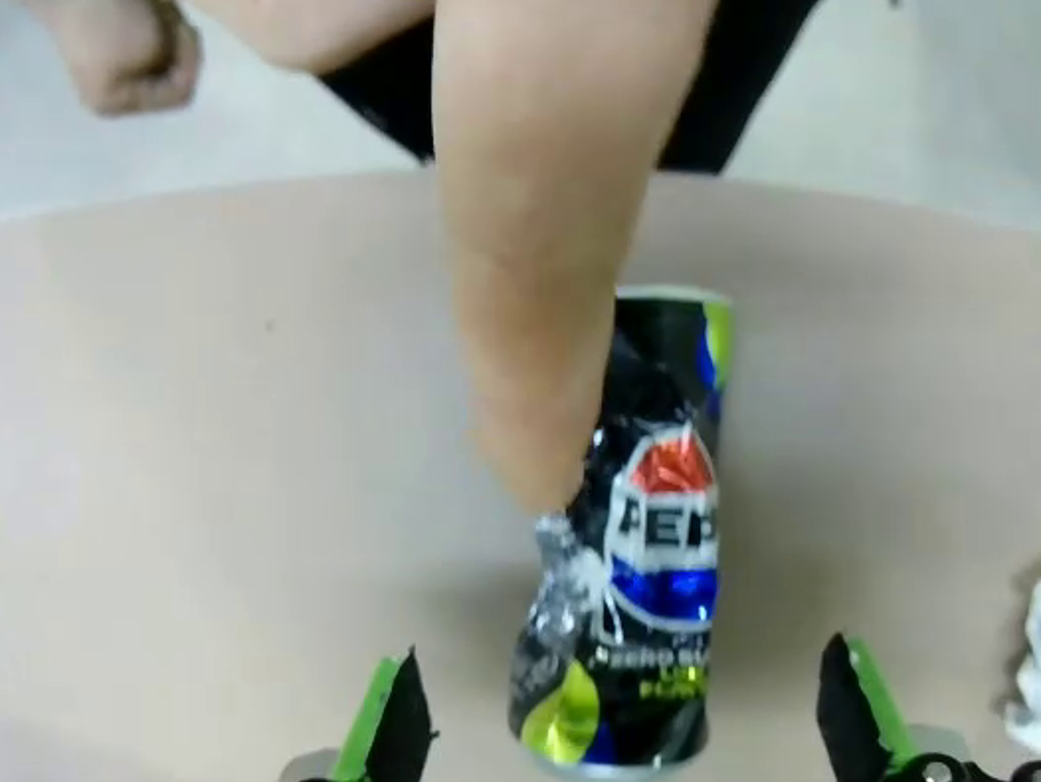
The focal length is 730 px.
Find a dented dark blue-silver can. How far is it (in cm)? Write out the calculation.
Pixel: (636, 581)
Endpoints: (604, 776), (639, 288)
Apparent span = √((639 − 604)² + (776 − 288)²) = 489 px
Real span ≈ 10.3 cm
Distance = focal length × real span ÷ apparent span = 730 × 10.3 ÷ 489 = 15.4 cm
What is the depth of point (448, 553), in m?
0.200
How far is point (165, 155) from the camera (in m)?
1.123
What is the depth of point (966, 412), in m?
0.181
